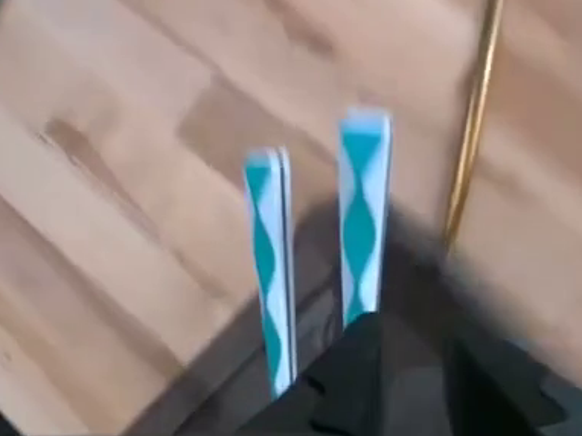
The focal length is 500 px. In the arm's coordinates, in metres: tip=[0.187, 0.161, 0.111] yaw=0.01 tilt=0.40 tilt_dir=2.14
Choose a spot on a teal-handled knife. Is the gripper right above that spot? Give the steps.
Teal-handled knife: at (375, 168)
Spot straight below the gripper: (446, 281)
Gap right in the image: about -0.015 m
Gap up in the image: about 0.040 m
Image right, in the arm's axes = (cos(yaw), sin(yaw)) = (cos(0.01), sin(0.01)) = (1.000, 0.010)
Image up, in the arm's axes = (-sin(yaw), cos(yaw)) = (-0.010, 1.000)
Move = gap right * image right + gap up * image up = -0.015 * (1.000, 0.010) + 0.040 * (-0.010, 1.000) = (-0.015, 0.040) m
Goal = tip + move = (0.187, 0.161) + (-0.015, 0.040) = (0.172, 0.201) m
Distance to move = sqrt((-0.015)^2 + 0.040^2) = 0.043 m
Lined up (within 0.02 m)? 0.043 >= 0.02, so no
